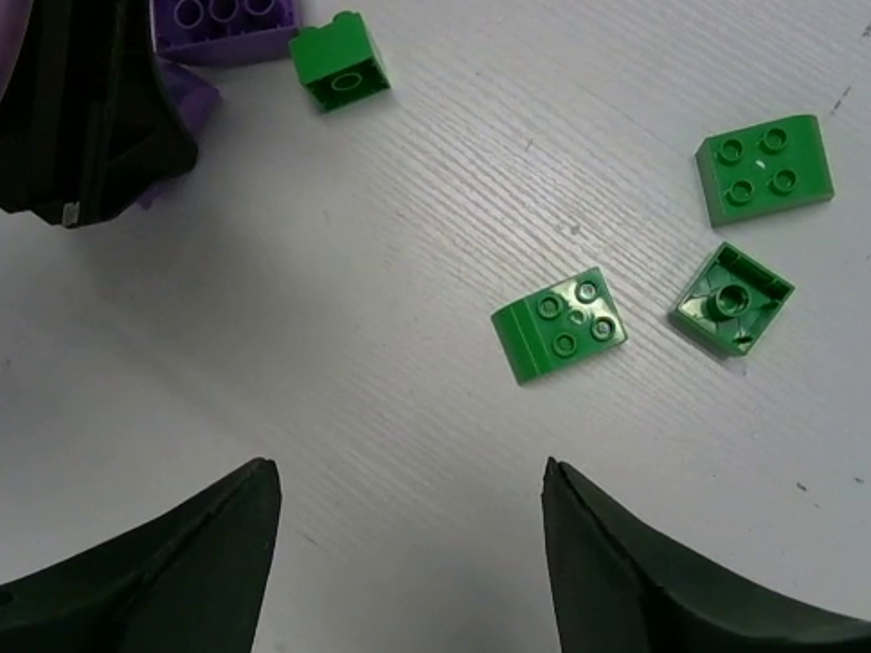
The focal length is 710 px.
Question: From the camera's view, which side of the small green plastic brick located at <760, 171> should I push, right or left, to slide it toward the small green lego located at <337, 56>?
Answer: right

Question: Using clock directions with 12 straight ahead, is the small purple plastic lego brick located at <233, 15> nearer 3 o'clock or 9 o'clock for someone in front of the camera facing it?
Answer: 3 o'clock

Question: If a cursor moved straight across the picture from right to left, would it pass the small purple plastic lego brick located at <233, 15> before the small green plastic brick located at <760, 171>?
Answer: no

